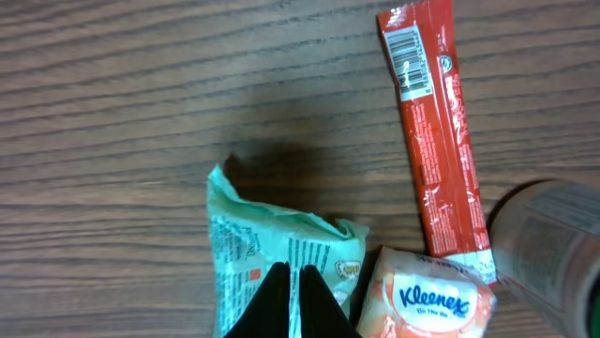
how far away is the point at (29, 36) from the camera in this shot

About 14.3 centimeters.

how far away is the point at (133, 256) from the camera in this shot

About 16.4 centimeters.

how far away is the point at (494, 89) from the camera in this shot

About 15.0 centimeters.

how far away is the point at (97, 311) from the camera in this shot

About 16.9 centimeters.

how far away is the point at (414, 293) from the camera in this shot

About 14.2 centimeters.

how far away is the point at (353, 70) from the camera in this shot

About 14.8 centimeters.

